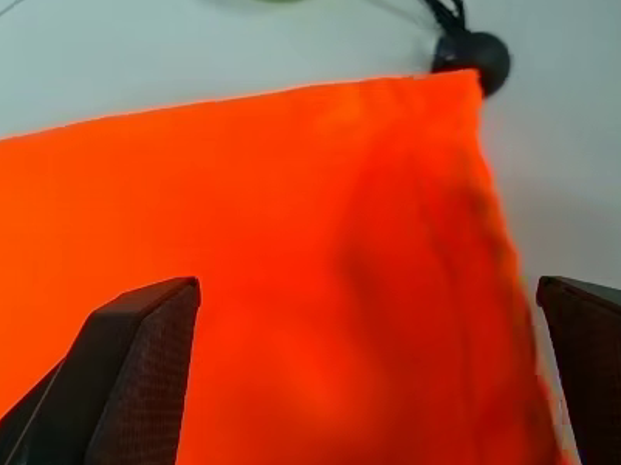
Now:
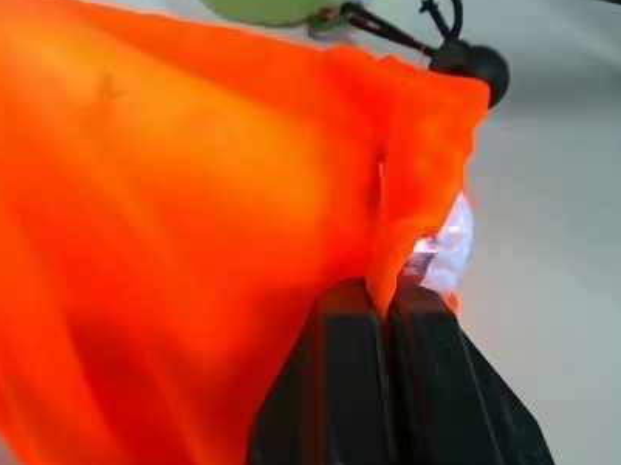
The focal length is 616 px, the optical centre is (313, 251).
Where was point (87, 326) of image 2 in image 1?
out of view
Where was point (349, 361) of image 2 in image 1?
on the gripper
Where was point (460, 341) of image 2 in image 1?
on the gripper
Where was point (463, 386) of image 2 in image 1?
on the gripper
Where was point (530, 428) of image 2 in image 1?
on the gripper
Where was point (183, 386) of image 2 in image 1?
out of view
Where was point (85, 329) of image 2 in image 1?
out of view
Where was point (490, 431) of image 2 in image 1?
on the gripper
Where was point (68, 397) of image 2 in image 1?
out of view
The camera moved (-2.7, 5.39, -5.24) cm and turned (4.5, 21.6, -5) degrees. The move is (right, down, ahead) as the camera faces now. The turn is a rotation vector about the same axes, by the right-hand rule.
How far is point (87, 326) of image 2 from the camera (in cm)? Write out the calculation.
Match in image 1: out of view, so can't triangulate
Depth ≈ 10.9 cm
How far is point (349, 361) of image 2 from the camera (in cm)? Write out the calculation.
Match in image 1: it moves with the camera, so can't triangulate
Depth ≈ 7.0 cm
